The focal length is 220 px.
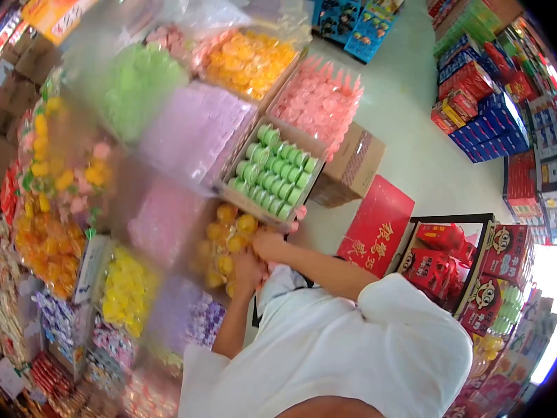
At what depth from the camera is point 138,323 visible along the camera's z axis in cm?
53.2

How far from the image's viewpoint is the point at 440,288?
3.422 ft

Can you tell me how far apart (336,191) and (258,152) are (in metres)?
0.476

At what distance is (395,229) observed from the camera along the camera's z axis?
5.056 ft

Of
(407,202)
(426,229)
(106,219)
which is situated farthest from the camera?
(407,202)

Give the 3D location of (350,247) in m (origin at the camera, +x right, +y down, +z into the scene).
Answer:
(0.517, 0.272, 1.466)

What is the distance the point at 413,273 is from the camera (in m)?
1.215

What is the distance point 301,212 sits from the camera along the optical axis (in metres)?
0.662

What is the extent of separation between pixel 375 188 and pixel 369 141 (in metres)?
0.724

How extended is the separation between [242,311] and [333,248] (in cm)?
104.7

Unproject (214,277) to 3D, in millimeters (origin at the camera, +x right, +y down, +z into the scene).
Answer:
(-210, 226, 661)

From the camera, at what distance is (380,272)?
1.526 metres

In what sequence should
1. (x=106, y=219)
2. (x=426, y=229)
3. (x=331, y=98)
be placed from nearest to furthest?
(x=106, y=219) < (x=331, y=98) < (x=426, y=229)

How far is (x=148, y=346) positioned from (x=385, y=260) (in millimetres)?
1627

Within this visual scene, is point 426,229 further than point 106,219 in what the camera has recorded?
Yes

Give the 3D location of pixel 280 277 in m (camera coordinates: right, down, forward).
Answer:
(0.008, 0.193, 0.583)

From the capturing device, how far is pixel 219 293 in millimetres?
756

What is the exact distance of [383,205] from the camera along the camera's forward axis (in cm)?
153.2

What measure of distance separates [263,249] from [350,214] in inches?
42.01

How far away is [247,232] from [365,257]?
3.782 ft

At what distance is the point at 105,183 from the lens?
450 mm

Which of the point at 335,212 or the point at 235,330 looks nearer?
the point at 235,330
